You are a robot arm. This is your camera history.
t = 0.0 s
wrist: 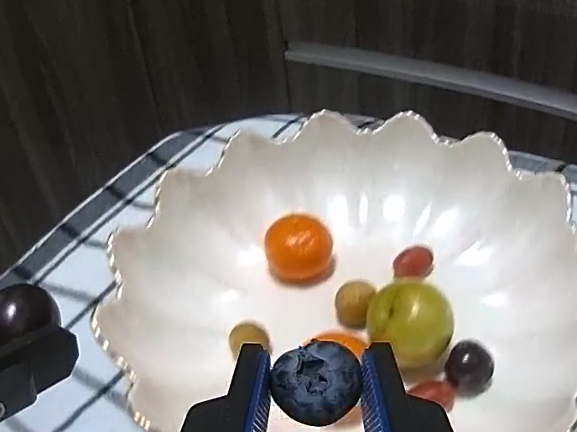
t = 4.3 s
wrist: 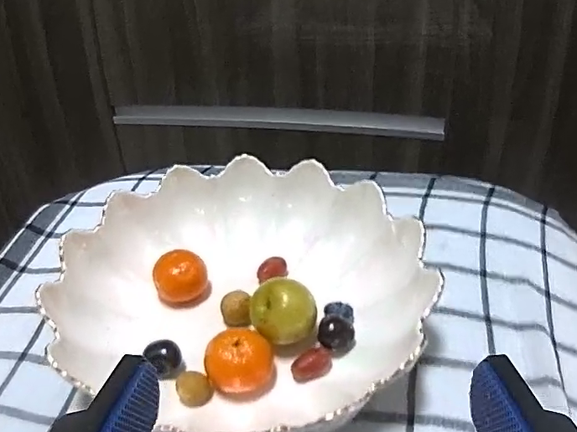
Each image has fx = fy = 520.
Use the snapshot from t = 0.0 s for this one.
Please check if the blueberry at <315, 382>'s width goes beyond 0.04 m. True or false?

false

